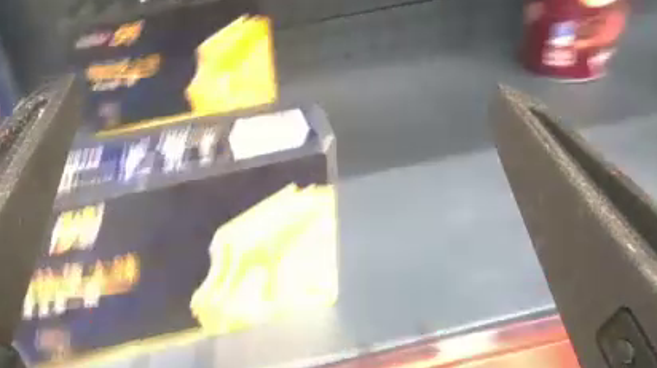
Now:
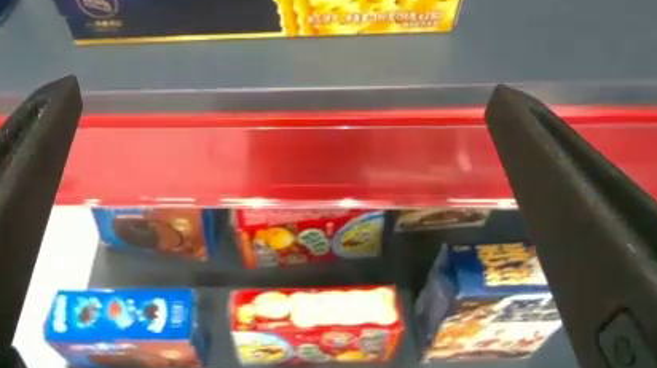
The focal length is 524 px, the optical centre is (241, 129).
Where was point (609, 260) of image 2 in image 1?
on the gripper
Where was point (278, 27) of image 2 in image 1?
[199, 327]
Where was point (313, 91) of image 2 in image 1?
out of view
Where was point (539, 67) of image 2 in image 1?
[403, 323]
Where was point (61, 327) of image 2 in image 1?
out of view
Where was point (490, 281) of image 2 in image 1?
out of view
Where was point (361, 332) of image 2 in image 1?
out of view
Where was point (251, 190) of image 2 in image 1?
out of view
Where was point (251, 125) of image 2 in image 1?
out of view
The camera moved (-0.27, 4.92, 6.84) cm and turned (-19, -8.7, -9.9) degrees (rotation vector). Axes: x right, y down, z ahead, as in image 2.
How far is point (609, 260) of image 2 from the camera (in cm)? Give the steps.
Match in image 1: it moves with the camera, so can't triangulate
Depth by eye ~ 8.2 cm
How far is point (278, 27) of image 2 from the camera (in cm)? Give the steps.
Match in image 1: (199, 327)
Lens distortion: small
Without the rotation = (199, 327) rotated by (19, 8.7, 9.9) degrees = (262, 142)
Shift in y = 142 - 27 = 115 px
Pixels from centre = 142 - 129 = 13 px
Depth = (focal length * move down - pixels from centre * move ahead) / shift = (524 * 4.92 - 13 * 6.84) / 115 = (2578.08 - 88.92) / 115 = 2489.16 / 115 = 21.6 cm
